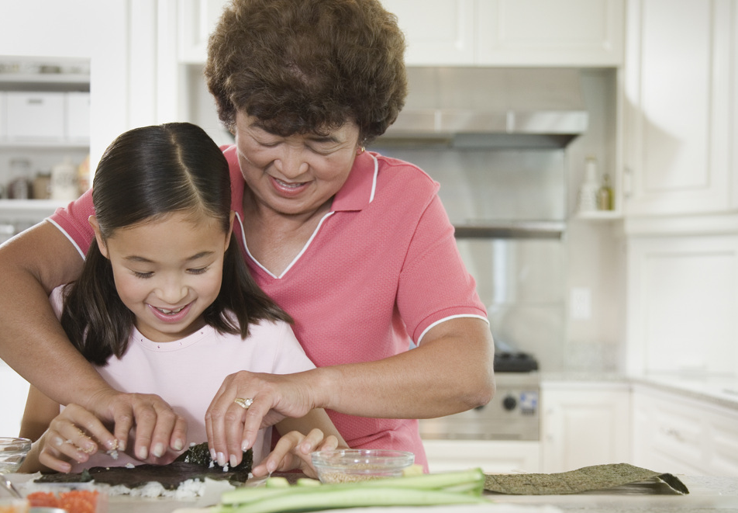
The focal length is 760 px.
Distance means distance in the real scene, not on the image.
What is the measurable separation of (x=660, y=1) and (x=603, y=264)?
1.20 m

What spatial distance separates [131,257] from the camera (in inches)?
43.6

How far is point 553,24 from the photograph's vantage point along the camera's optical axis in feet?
10.9

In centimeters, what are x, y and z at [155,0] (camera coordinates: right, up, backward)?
(-93, 111, -326)

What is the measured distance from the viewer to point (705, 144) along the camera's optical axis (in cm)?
307

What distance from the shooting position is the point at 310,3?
1.14m

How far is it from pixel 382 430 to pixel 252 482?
47cm

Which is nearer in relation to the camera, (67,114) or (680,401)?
(680,401)

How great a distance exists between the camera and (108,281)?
1.24 m

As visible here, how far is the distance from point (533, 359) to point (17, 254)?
2392mm

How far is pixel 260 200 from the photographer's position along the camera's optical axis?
4.56 ft

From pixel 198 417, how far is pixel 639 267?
2.65m

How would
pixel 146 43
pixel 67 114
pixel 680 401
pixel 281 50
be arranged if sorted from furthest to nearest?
pixel 67 114
pixel 146 43
pixel 680 401
pixel 281 50

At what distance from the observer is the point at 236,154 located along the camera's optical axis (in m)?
1.40

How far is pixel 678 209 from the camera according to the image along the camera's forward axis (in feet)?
10.3

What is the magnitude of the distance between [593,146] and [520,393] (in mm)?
1329

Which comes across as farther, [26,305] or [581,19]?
[581,19]

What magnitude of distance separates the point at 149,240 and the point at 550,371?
2753 mm

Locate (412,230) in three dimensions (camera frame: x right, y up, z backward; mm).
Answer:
(75, 46, -1327)

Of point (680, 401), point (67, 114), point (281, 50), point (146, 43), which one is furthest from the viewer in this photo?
point (67, 114)

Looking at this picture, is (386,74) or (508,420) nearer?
(386,74)

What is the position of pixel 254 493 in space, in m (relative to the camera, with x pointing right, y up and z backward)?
(-0.10, -0.20, -0.63)

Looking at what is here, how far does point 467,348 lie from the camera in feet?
3.67
